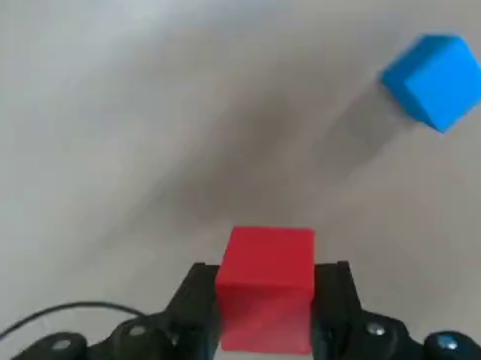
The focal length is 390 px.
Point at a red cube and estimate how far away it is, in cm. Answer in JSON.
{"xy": [266, 300], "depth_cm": 12.0}
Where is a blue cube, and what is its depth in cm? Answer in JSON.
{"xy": [437, 81], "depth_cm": 18.9}
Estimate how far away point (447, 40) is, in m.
0.189
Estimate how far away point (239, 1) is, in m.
0.190
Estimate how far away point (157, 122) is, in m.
0.201
